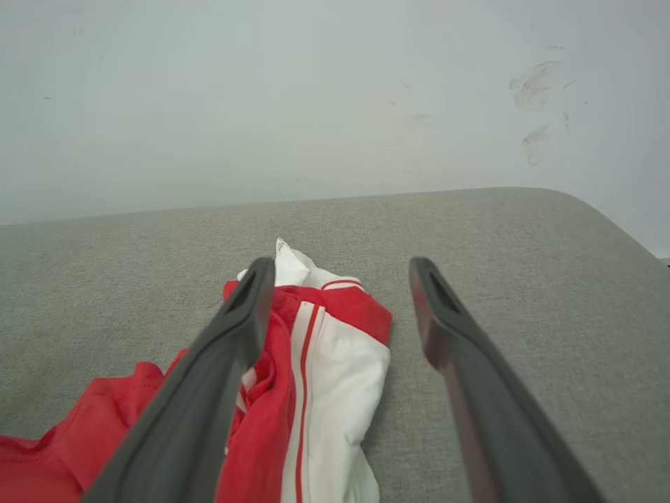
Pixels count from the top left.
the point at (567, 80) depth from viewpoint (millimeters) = 547
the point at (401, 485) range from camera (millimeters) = 194
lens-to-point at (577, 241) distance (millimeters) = 367
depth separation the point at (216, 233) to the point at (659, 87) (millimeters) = 125
